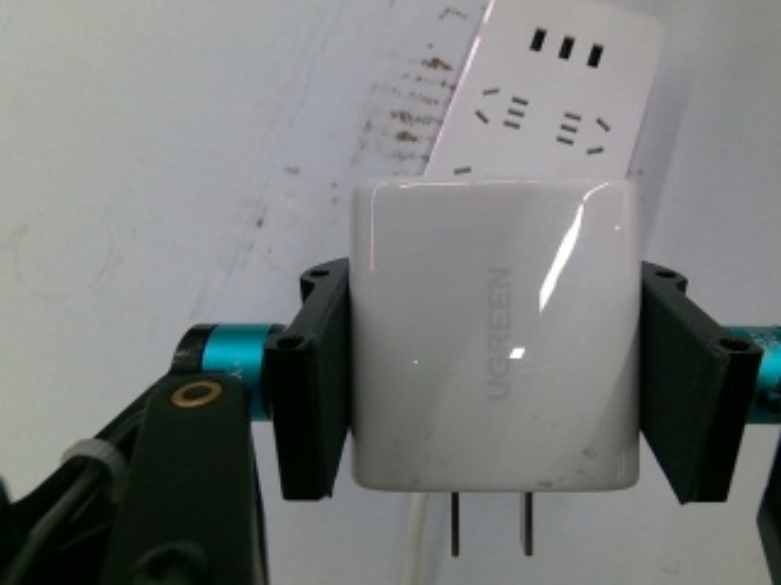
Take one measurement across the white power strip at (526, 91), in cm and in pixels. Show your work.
Real size ≈ 8.3 cm
Endpoints: (465, 74), (639, 122)
Size in the image = √((639 − 465)² + (122 − 74)²) = 180 px
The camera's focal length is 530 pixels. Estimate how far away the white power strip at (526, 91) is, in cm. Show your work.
Depth = focal length × real size / size in the image = 530 × 8.3 / 180 = 24.4 cm
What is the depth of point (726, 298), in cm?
25.1
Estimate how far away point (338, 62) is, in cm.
28.3
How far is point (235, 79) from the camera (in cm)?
28.2
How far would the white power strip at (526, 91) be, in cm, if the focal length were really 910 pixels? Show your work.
Depth = focal length × real size / size in the image = 910 × 8.3 / 180 = 42.0 cm
